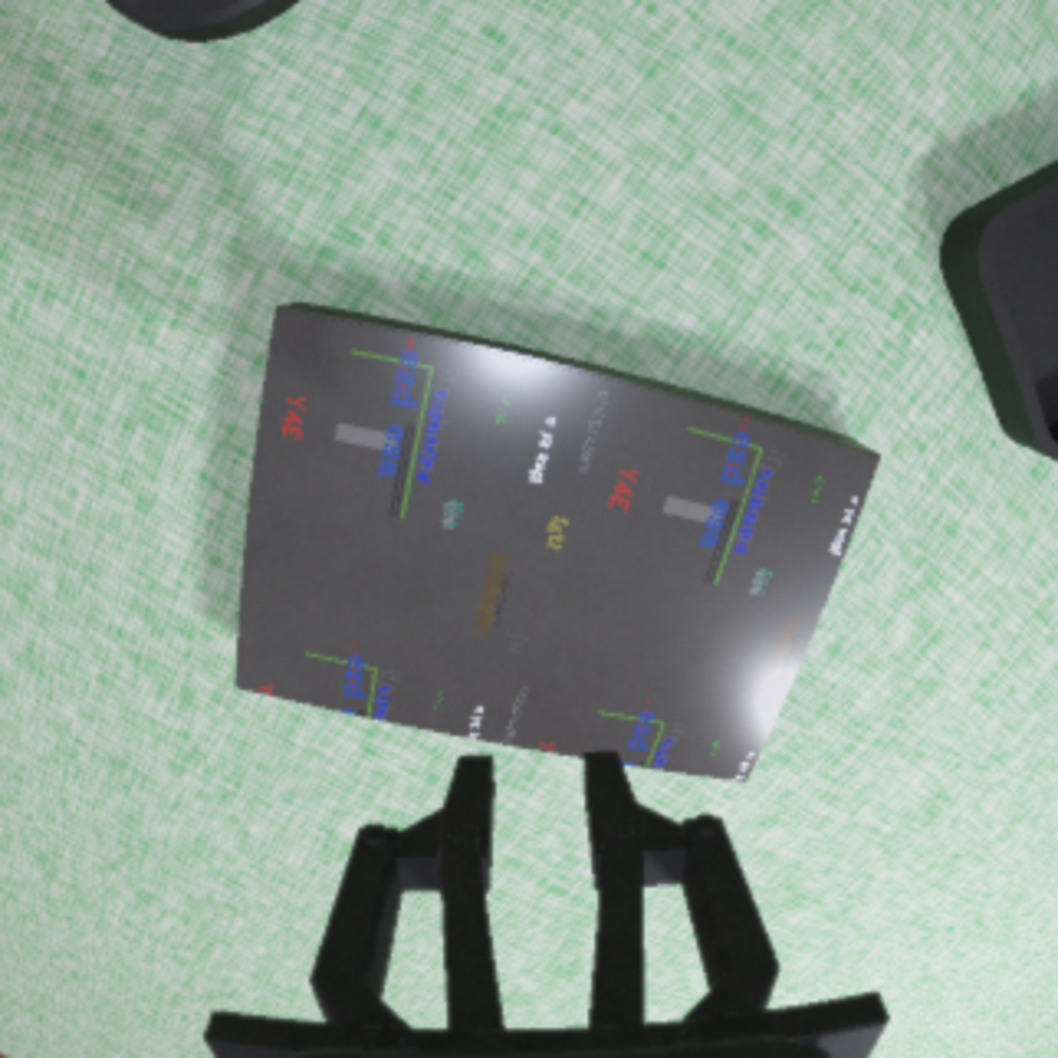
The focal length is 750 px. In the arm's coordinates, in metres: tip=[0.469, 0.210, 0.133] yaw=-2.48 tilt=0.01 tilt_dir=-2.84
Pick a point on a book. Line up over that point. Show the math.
Book: at (533, 547)
Where the gripper would land: (529, 582)
Error right in the picture ≈ 0.002 m
Error up in the picture ≈ 0.012 m
Picture right, in the arm's axes = (cos(yaw), sin(yaw)) = (cos(-2.48), sin(-2.48)) = (-0.789, -0.614)
Picture up, in the arm's axes = (-sin(yaw), cos(yaw)) = (0.614, -0.789)
Move = error right × picture right + error up × picture up = 0.002 × (-0.789, -0.614) + 0.012 × (0.614, -0.789) = (0.006, -0.011) m
New position = tip + move = (0.469, 0.210) + (0.006, -0.011) = (0.475, 0.199) m
Length of the move = √(0.006² + (-0.011)²) = 0.013 m
Lined up to begin with (within 0.02 m)? 0.013 < 0.02, so yes
